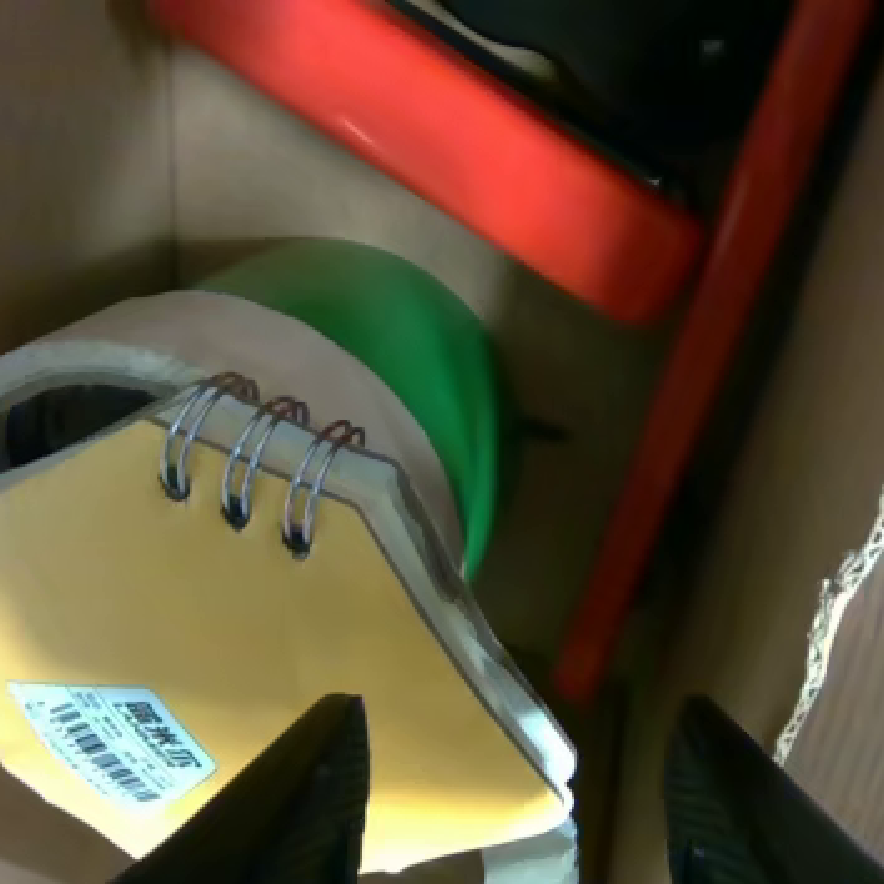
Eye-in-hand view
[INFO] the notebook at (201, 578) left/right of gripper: left
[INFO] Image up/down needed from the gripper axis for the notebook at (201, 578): up
